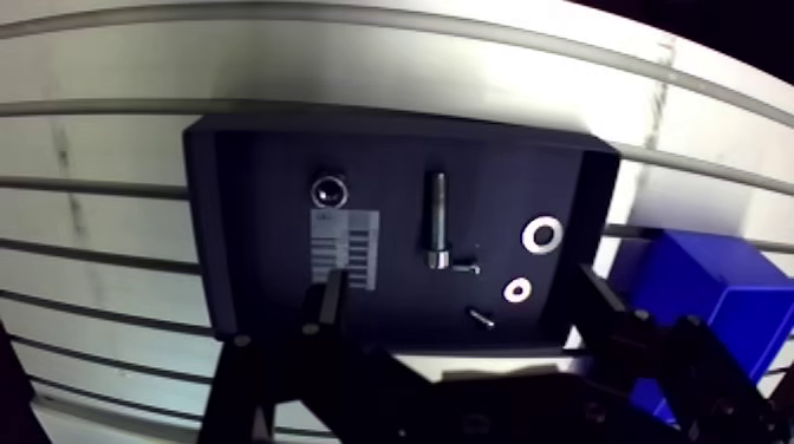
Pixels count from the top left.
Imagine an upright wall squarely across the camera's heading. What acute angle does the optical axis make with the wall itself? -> approximately 27°
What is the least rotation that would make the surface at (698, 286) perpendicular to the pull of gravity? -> approximately 86°
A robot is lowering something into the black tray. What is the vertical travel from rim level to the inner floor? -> approximately 24 mm
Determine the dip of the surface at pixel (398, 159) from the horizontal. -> approximately 2°
